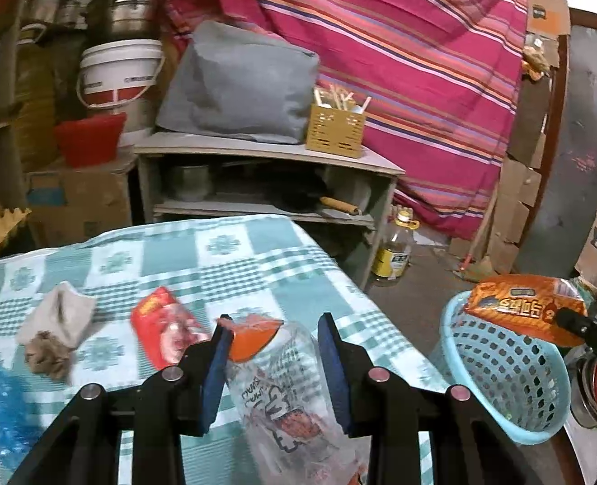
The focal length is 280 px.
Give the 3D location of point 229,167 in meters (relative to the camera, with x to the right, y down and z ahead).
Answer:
(-0.261, -0.289, 1.025)

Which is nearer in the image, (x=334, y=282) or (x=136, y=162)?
(x=334, y=282)

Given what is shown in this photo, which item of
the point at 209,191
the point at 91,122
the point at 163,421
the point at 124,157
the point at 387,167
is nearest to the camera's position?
the point at 163,421

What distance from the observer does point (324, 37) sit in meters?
0.822

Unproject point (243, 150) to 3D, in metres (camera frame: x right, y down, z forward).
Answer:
(-0.137, -0.235, 0.674)

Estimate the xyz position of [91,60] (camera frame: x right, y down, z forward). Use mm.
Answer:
(-626, -587, 551)

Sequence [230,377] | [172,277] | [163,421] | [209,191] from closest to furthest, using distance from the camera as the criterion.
[163,421], [230,377], [172,277], [209,191]

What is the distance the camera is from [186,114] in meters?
0.774

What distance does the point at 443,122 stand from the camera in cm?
106.8

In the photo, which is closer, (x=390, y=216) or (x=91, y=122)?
(x=91, y=122)

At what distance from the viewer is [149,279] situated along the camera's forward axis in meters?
0.309

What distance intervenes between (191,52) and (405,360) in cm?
88.8

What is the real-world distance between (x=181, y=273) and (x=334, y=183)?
70.1 centimetres

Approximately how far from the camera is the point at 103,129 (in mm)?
547

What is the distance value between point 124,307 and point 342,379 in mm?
277

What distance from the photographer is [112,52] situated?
21.86 inches

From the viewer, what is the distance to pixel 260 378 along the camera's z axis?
0.109m

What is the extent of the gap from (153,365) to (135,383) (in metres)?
0.026

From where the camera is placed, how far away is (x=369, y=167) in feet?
2.419

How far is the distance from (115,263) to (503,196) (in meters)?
1.831

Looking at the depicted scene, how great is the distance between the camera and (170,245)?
370 millimetres

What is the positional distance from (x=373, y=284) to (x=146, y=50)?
125.8 centimetres

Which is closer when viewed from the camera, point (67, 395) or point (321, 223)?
point (67, 395)
